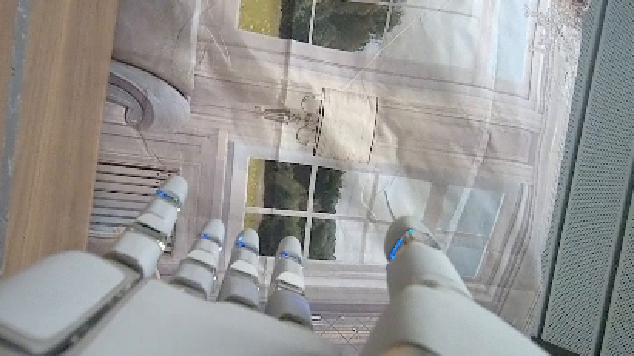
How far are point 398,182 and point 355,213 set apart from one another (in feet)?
0.33

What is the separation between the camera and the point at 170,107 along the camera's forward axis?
1.840ft

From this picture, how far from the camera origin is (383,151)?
2.258 feet

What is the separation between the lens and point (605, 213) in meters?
1.40

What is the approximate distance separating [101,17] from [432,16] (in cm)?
52.8

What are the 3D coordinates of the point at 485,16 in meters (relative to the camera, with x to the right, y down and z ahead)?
(0.283, -0.254, 0.692)

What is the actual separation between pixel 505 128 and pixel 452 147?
10.4cm

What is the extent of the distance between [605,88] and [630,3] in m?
0.27

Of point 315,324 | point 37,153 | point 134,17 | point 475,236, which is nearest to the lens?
point 37,153

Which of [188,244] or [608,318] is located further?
[608,318]

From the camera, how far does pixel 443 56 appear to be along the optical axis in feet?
2.21

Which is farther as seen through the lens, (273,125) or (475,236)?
(475,236)

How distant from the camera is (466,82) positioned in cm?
68.7

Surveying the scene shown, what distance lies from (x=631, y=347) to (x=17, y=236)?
65.24 inches

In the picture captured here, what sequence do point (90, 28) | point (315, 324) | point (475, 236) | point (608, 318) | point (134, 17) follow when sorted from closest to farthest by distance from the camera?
point (90, 28) < point (134, 17) < point (315, 324) < point (475, 236) < point (608, 318)

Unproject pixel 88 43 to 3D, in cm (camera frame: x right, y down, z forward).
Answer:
(-28.9, -15.6, 41.3)

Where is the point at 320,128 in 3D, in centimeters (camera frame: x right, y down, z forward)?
(0.0, -7.9, 64.4)

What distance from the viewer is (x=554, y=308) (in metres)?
1.46

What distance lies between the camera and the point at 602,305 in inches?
52.21

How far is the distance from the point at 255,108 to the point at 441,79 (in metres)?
0.34

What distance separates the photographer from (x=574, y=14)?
0.82 m

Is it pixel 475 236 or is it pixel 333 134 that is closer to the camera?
pixel 333 134

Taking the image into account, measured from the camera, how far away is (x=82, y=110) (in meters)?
0.41
